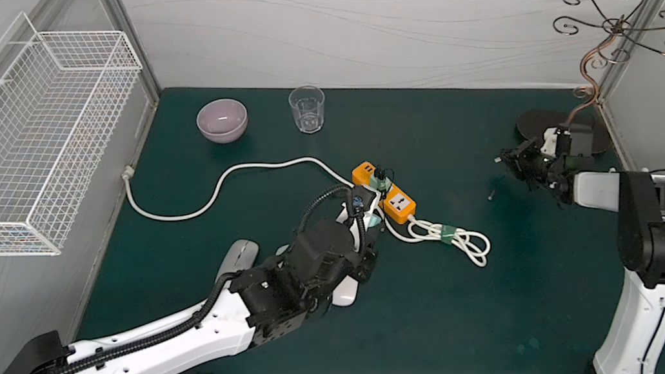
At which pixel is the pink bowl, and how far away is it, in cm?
(222, 120), 113.0 cm
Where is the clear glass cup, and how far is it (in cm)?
(307, 102), 115.9 cm
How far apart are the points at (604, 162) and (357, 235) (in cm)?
74.2
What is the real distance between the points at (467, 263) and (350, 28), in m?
0.596
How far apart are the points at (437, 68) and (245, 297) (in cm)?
83.0
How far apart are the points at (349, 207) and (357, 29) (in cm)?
62.2
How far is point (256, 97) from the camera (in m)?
1.136
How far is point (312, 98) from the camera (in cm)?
115.4
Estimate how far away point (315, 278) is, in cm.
58.9
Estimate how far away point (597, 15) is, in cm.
94.6
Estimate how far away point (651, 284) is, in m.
0.575
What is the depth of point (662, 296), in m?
0.579
